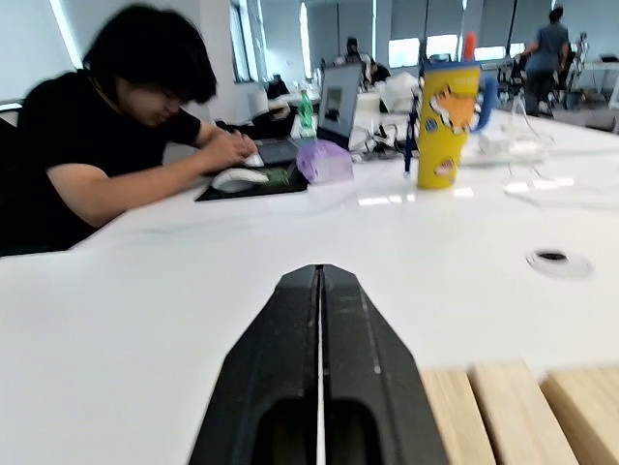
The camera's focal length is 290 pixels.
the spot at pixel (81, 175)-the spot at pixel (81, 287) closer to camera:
spot at pixel (81, 287)
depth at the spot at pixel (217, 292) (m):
0.330
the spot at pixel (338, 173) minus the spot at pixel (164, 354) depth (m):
0.375
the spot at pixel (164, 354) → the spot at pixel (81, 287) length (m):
0.198
